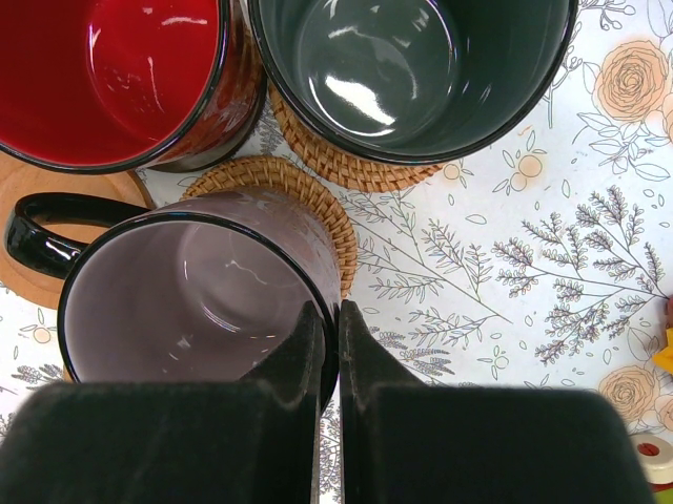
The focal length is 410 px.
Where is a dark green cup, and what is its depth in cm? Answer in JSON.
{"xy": [401, 81], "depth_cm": 19.7}
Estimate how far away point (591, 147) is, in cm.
21.6
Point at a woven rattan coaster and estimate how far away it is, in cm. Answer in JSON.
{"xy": [342, 168], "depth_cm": 20.7}
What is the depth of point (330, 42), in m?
0.191
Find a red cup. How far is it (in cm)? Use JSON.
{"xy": [116, 84], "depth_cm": 18.5}
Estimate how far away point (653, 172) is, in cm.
22.1
